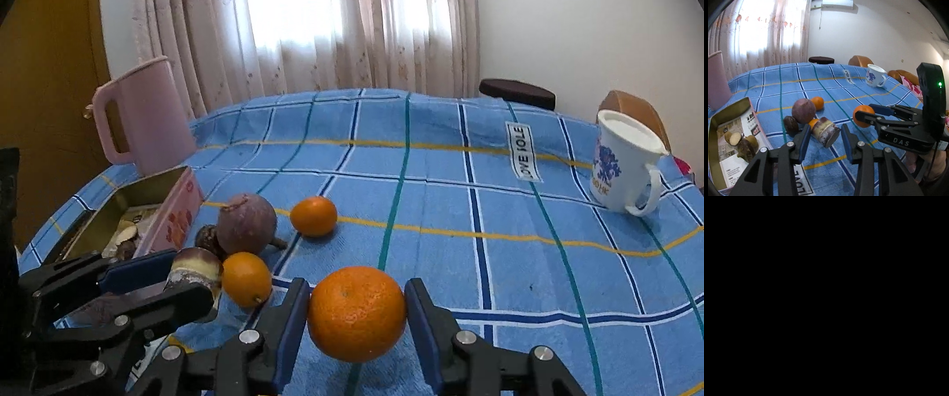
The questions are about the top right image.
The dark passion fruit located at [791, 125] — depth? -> Somewhere near 15.1 centimeters.
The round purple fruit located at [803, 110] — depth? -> Somewhere near 16.2 centimeters.
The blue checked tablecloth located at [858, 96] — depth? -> Somewhere near 31.4 centimeters.
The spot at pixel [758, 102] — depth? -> Somewhere near 23.0 centimeters.
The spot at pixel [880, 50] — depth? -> Somewhere near 191.0 centimeters.
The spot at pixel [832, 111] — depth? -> Somewhere near 23.9 centimeters.
